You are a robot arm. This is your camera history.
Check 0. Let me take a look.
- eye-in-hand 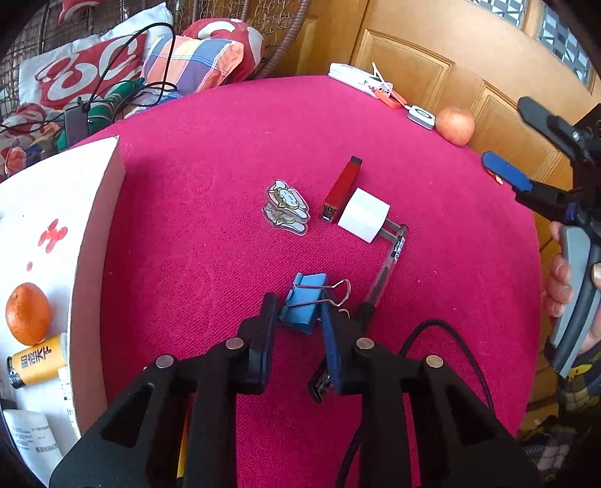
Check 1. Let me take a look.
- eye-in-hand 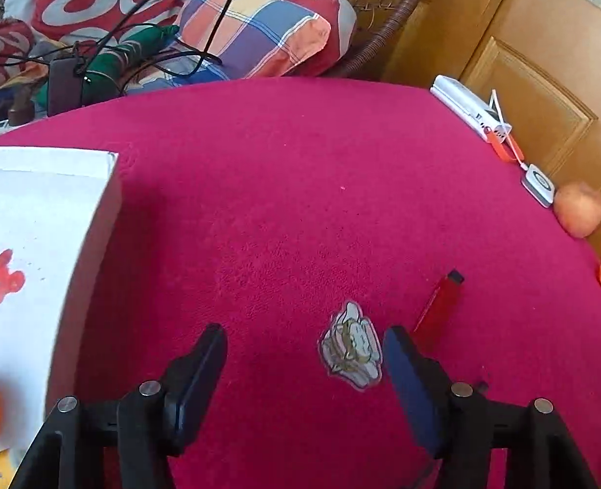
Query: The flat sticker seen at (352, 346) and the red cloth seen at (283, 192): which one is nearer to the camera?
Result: the flat sticker
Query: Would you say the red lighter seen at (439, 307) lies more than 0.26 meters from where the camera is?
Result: nope
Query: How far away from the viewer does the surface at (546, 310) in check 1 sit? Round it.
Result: approx. 0.21 meters
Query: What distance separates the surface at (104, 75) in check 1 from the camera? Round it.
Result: approx. 0.26 meters
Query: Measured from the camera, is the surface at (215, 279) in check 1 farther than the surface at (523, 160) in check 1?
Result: nope
